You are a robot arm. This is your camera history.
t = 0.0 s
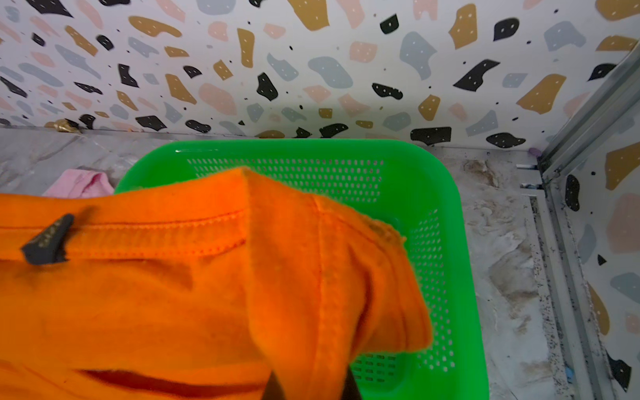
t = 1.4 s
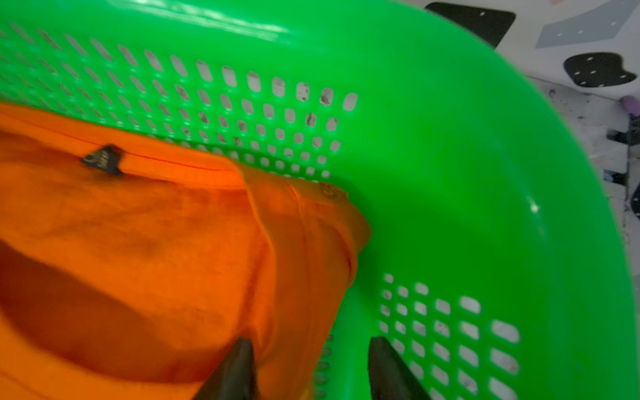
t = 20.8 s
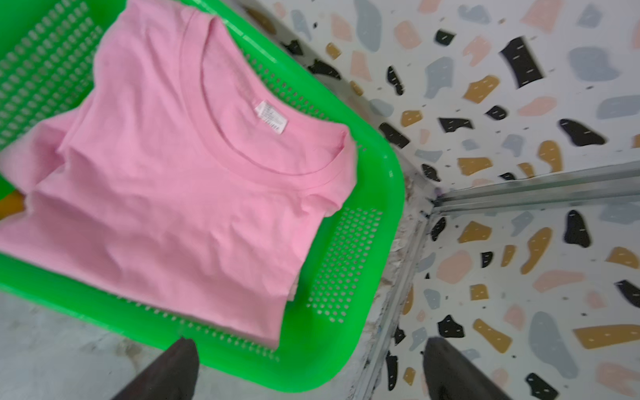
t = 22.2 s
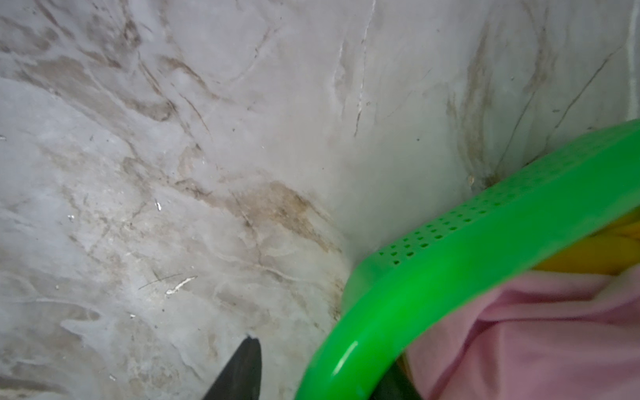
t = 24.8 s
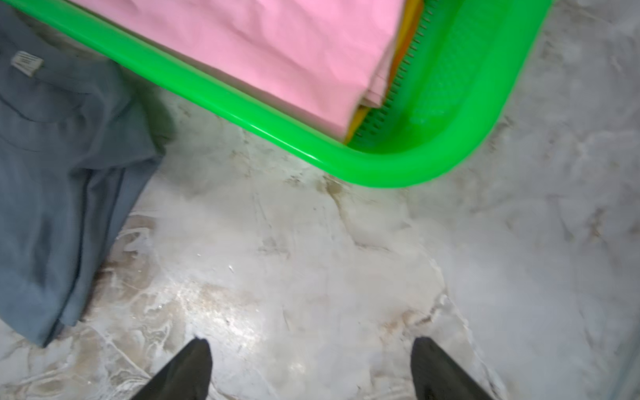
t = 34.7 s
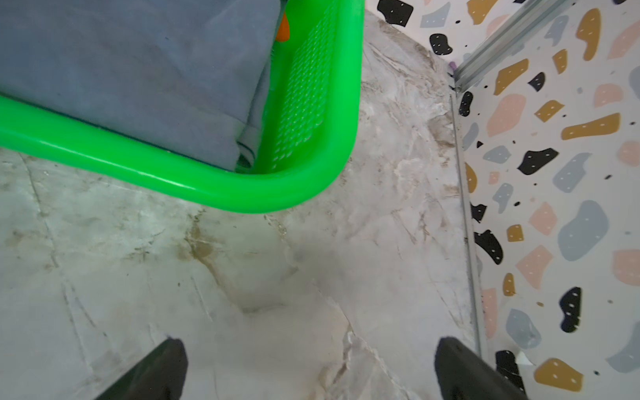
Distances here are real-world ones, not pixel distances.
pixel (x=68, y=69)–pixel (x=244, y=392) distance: 184 mm
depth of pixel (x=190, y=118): 115 mm
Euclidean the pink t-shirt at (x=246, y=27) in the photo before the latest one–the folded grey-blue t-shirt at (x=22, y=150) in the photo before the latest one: 243 mm
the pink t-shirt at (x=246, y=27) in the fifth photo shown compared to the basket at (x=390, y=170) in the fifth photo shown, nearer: the basket
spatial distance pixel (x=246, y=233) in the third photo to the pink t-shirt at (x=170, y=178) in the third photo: 86 mm
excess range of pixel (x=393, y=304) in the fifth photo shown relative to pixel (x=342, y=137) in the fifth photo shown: 67 mm
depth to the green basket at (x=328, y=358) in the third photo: 260 mm
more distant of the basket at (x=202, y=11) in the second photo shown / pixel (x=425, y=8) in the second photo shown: pixel (x=425, y=8) in the second photo shown
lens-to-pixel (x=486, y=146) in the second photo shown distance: 69 mm
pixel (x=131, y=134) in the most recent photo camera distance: 105 mm
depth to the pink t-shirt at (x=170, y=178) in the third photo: 244 mm
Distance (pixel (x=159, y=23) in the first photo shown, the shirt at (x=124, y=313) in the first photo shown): 357 mm
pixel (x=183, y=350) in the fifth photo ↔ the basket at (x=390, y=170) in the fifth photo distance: 121 mm
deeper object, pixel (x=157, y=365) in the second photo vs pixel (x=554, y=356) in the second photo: pixel (x=157, y=365) in the second photo
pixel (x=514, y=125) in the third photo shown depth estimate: 335 mm
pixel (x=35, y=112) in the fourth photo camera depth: 128 mm
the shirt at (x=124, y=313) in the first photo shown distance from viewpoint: 98 mm
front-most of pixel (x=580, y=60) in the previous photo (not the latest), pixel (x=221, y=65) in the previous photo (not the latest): pixel (x=221, y=65) in the previous photo (not the latest)
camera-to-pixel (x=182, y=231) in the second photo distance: 103 mm
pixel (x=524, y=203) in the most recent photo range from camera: 350 mm
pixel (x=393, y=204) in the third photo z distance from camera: 314 mm
